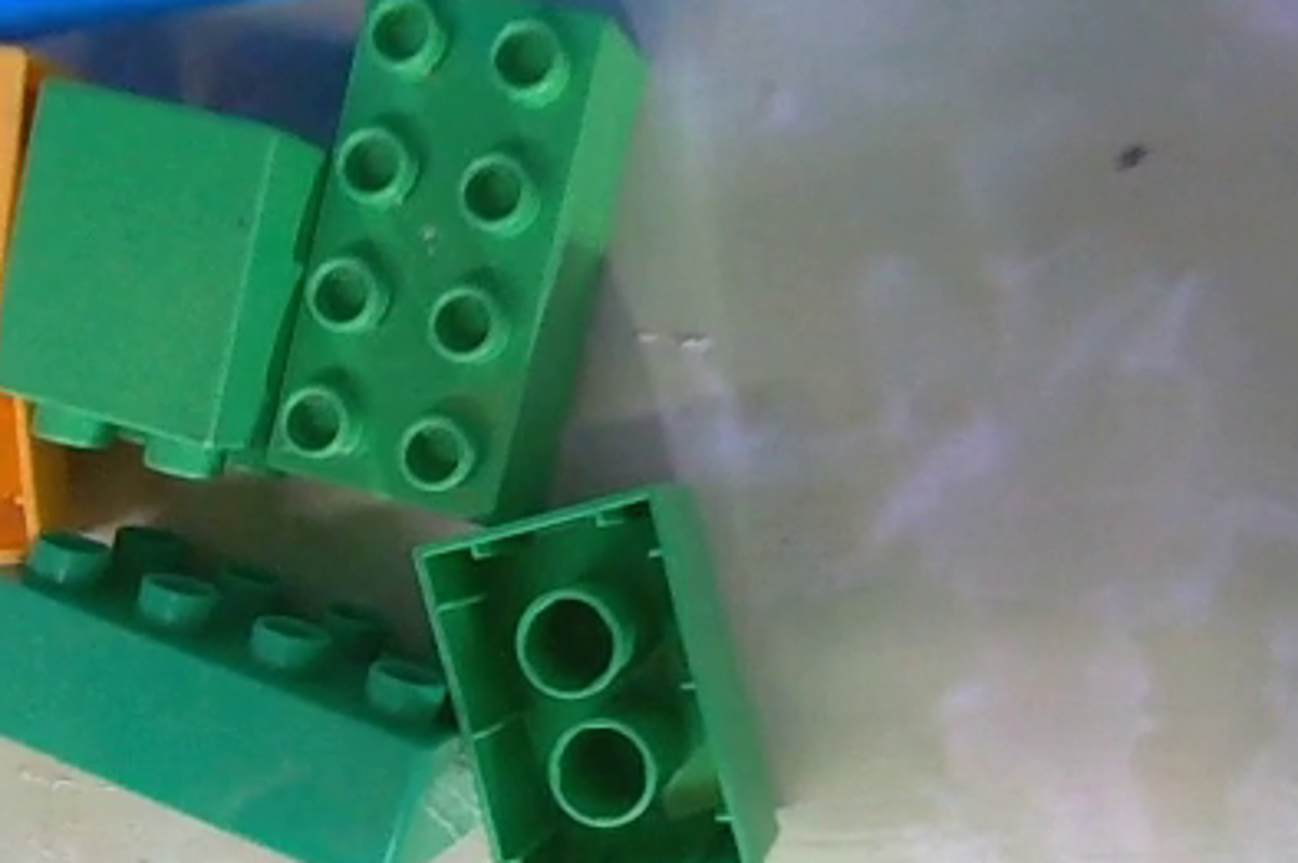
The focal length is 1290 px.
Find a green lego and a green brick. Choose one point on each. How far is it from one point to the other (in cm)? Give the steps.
Green lego: at (584, 640), depth ≈ 16.2 cm
Green brick: at (489, 120), depth ≈ 15.5 cm
Gap in the image plane ≈ 6.4 cm
Depth gap = 16.2 − 15.5 = 0.7 cm
Distance = √(gap in the image plane² + depth gap²) = √(6.4² + 0.7²) = 6.4 cm
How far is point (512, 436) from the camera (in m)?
0.16
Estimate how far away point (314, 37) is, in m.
0.18
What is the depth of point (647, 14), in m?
0.17
